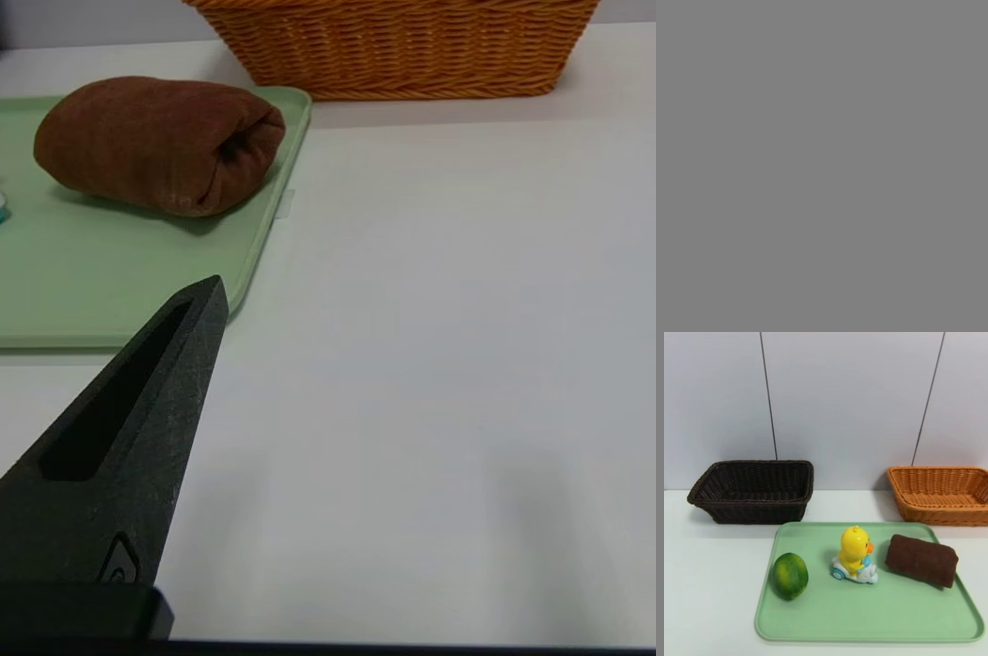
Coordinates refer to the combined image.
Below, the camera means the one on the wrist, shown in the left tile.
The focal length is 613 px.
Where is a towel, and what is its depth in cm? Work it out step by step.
Location: (160, 145)
Opposite edges: (42, 121), (272, 164)
Size in pixels = √((272 - 42)² + (164 - 121)²) = 234 px
Real size ≈ 12.8 cm
Depth = focal length · real size / size in pixels = 613 · 12.8 / 234 = 33.5 cm
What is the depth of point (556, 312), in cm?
27.6
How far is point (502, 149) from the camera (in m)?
0.390
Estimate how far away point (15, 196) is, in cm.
37.3
